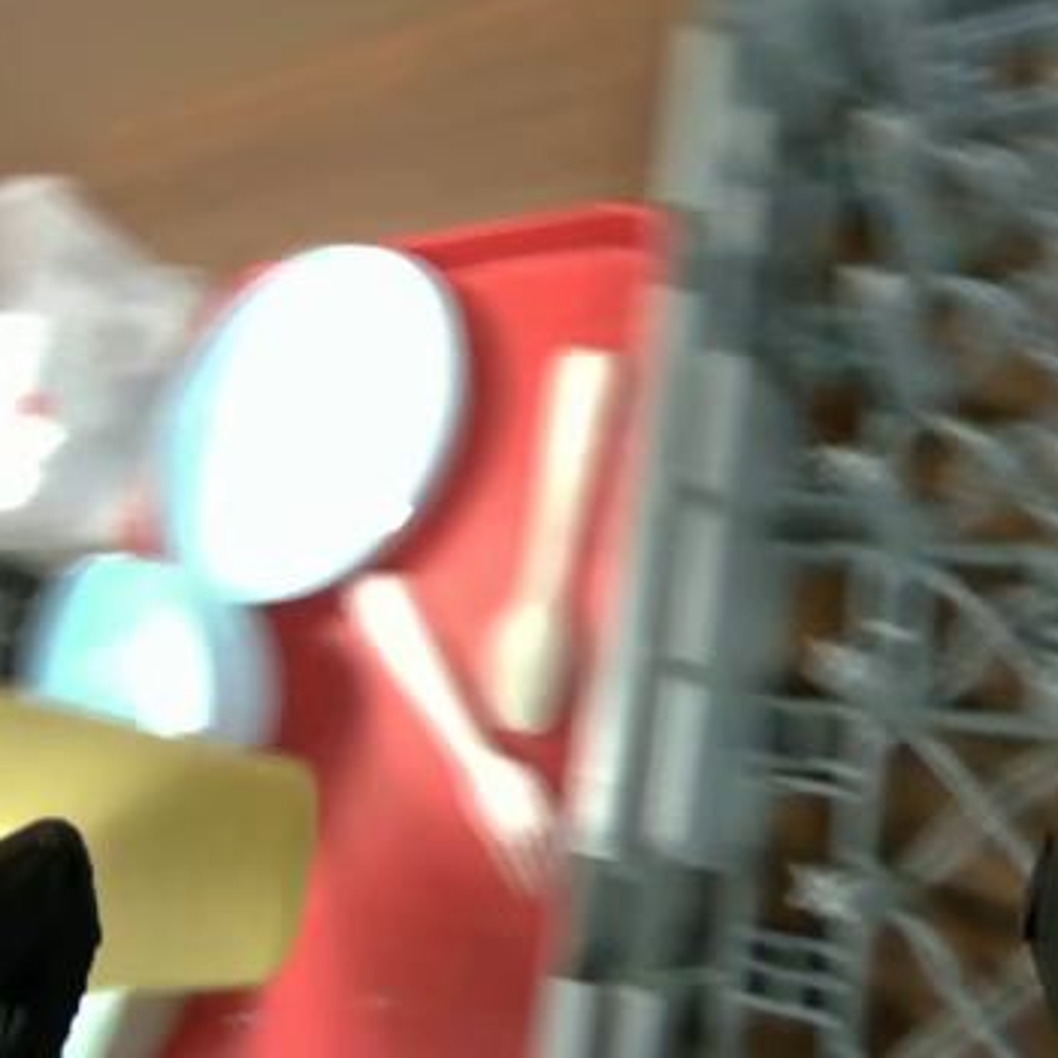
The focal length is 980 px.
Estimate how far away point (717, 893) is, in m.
0.301
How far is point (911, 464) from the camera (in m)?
0.328
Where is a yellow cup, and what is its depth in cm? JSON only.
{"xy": [191, 811], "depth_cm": 24.3}
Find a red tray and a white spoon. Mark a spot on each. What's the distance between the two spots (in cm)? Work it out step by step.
Red tray: pixel (406, 980), depth ≈ 36.5 cm
White spoon: pixel (533, 630), depth ≈ 37.7 cm
Offset across the image ≈ 13.8 cm
Depth offset = 37.7 - 36.5 = 1.2 cm
Distance = √(offset across the image² + depth offset²) = √(13.8² + 1.2²) = 13.9 cm
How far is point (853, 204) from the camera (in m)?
0.370
